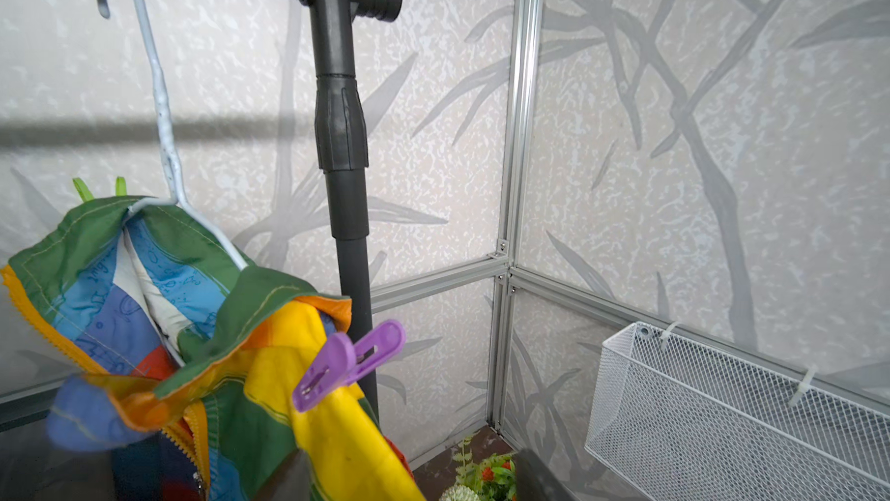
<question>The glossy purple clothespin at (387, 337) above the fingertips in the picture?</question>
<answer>Yes.</answer>
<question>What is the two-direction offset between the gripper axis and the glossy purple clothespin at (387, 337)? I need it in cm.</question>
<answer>Left 1.0 cm and up 2.3 cm.</answer>
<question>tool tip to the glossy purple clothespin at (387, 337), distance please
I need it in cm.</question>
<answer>3.6 cm.</answer>
